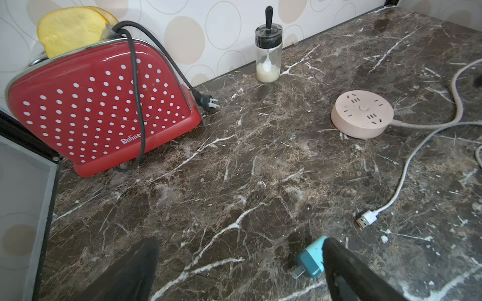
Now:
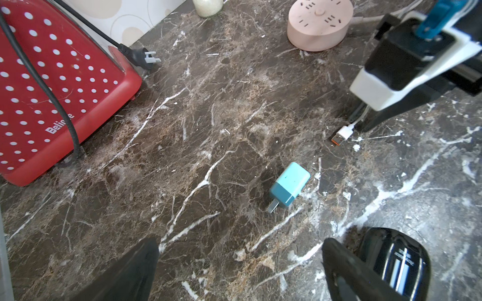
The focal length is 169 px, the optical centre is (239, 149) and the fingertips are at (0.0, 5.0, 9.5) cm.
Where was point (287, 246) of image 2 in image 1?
out of view
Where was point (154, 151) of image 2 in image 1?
[197, 181]
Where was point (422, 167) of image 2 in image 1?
[452, 282]
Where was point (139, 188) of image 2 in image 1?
[176, 211]
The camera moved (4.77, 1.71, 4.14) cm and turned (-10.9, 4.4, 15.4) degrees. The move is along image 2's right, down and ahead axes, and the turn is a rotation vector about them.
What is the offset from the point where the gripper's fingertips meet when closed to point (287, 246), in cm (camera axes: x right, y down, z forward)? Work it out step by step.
Same point in image 1: out of view, so can't triangulate
Depth ≈ 20.6 cm
Right of the camera ≈ 5.9 cm
Down from the camera ≈ 11.0 cm
Offset = (right, down, depth) − fingertips = (5.9, 11.0, 20.6) − (0.0, 5.0, 9.5) = (5.9, 6.0, 11.1) cm
Is that point where the fingertips would close? no
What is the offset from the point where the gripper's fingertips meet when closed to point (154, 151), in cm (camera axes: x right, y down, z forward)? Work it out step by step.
Same point in image 1: (197, 181)
Lens distortion: small
Corrected for the turn = (197, 181) rotated by (10.9, -4.4, -15.4) degrees = (190, 161)
Parallax in x = 190 − 154 = 36 px
Pixels from centre = 190 − 239 = -49 px
Depth = (focal length × move right − pixels from centre × move ahead) / parallax = (169 × 4.77 − (-49) × 4.14) / 36 = (806.13 − (-202.86)) / 36 = 1008.99 / 36 = 28.0 cm
Right of the camera = (x − centre x) × depth / focal length = (154 − 239) × 28.0 / 169 = -14.1 cm
Down from the camera = (y − centre y) × depth / focal length = (151 − 149) × 28.0 / 169 = 0.3 cm
Offset = (right, down, depth) − fingertips = (-14.1, 0.3, 28.0) − (0.0, 5.0, 9.5) = (-14.1, -4.7, 18.5) cm
Is that point where the fingertips would close? no
